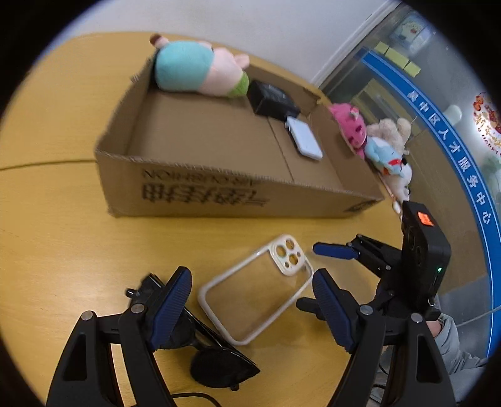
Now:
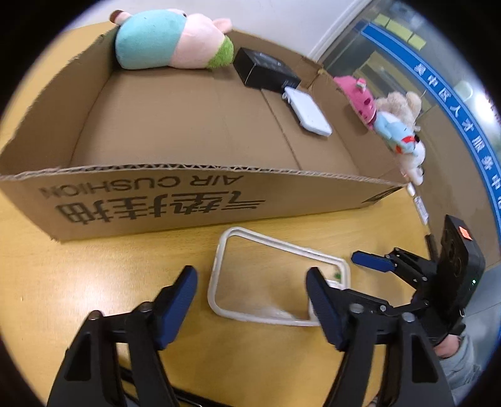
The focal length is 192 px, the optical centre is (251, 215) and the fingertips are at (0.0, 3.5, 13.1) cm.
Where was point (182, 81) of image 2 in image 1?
[206, 105]
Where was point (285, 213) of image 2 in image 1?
[281, 213]
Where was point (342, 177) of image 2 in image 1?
[324, 189]
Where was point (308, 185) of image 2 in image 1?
[297, 192]
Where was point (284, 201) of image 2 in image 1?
[279, 203]
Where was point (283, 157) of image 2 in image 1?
[282, 173]
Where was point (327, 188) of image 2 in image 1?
[310, 194]
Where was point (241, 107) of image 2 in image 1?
[252, 133]
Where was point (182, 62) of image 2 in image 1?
[208, 91]
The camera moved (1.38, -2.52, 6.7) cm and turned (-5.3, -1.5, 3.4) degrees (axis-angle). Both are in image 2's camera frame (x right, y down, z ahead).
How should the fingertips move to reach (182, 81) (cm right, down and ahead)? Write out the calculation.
Match in image 1: (206, 105)
Lens distortion: too large to triangulate
Depth by eye ≈ 19.9 cm
Right of the camera ≈ -9.3 cm
Down from the camera ≈ -18.0 cm
From the fingertips = (right, down, depth) - fingertips = (-9.3, -18.0, 19.9) - (0.0, 3.5, 13.1) = (-9.3, -21.5, 6.8) cm
Would closing now pinch that exact spot? no
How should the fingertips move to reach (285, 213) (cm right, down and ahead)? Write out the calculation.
Match in image 1: (281, 213)
Lens distortion: small
Corrected for the turn = (281, 213) rotated by (5.3, 1.5, -3.4) degrees = (286, 193)
Parallax in y = 193 - 213 = -20 px
Pixels from centre = 193 - 215 = -22 px
Depth = (focal length · move down - pixels from centre · move ahead) / parallax = (192 · (-2.52) - (-22) · 6.7) / (-20) = (-483.84 - (-147.4)) / (-20) = -336.44 / (-20) = 16.8 cm
Right of the camera = (x - centre x) · depth / focal length = (285 - 251) · 16.8 / 192 = 3.0 cm
Down from the camera = (y - centre y) · depth / focal length = (213 - 215) · 16.8 / 192 = -0.2 cm
From the fingertips = (right, down, depth) - fingertips = (3.0, -0.2, 16.8) - (0.0, 3.5, 13.1) = (3.0, -3.7, 3.7) cm
Would closing now pinch that exact spot? no
